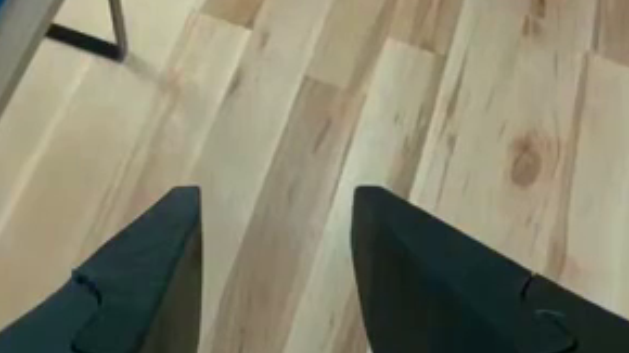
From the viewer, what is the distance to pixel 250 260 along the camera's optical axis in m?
0.43

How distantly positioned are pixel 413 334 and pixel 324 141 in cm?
37.4

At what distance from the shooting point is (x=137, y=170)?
16.97 inches

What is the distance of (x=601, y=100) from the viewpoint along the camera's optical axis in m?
0.50

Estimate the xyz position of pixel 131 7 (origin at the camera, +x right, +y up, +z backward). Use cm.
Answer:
(-12.7, 11.7, -46.5)

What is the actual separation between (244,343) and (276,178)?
0.10 m

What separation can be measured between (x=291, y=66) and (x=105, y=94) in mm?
126

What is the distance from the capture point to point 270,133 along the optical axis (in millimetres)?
454

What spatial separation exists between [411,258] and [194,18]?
0.41 meters

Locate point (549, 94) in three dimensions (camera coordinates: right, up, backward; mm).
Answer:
(157, 57, -495)

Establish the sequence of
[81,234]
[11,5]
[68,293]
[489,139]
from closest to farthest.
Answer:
[68,293], [11,5], [81,234], [489,139]

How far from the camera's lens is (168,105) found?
448 mm

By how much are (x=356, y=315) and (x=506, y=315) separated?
364mm

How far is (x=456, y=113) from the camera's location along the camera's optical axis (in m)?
0.48

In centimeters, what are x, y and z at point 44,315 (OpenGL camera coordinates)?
(-2.5, -1.3, -6.4)

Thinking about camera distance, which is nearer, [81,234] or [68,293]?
[68,293]

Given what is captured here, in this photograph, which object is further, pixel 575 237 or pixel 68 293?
pixel 575 237

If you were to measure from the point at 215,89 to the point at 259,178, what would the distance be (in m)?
0.07

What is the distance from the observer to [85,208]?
419mm

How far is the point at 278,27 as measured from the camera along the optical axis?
47.9 cm

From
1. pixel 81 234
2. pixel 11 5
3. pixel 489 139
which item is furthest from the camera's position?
pixel 489 139

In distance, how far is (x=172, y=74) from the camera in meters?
0.46

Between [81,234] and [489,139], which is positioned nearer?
[81,234]
